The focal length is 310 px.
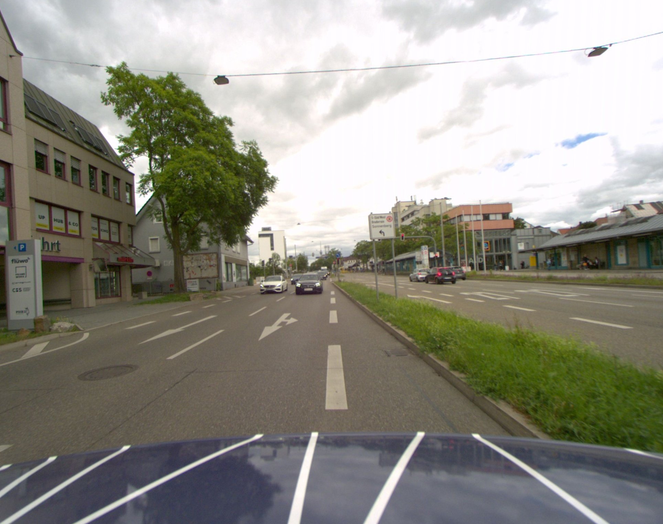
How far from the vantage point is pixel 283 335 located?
8348 millimetres

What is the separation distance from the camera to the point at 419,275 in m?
33.5

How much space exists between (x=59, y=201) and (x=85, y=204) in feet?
6.39

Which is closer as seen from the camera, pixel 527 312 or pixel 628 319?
pixel 628 319

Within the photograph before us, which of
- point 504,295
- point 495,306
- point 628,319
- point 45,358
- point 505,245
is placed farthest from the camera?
point 505,245

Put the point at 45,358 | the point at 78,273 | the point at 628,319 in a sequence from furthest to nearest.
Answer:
the point at 78,273, the point at 628,319, the point at 45,358

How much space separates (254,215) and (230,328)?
583 inches

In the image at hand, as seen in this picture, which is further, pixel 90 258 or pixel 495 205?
pixel 495 205

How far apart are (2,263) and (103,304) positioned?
9612 millimetres

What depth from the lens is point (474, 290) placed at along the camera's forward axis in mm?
17534

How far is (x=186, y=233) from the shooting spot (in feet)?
84.7

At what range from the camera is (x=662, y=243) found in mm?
28666

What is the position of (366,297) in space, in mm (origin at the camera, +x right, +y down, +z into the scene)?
(1486, 1589, 14062)

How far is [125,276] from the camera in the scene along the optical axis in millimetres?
22690

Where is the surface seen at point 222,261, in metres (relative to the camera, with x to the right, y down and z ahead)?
(-11.33, 0.00, 31.71)

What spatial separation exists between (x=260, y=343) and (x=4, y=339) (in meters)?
7.52

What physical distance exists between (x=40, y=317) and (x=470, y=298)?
15950 mm

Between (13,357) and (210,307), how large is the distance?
9.82 meters

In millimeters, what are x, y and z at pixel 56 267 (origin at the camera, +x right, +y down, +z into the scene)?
(-17466, 333, 18935)

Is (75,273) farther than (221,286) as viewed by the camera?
No

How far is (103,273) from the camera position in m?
21.2

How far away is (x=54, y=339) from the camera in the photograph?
820 cm

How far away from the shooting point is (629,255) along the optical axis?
1209 inches
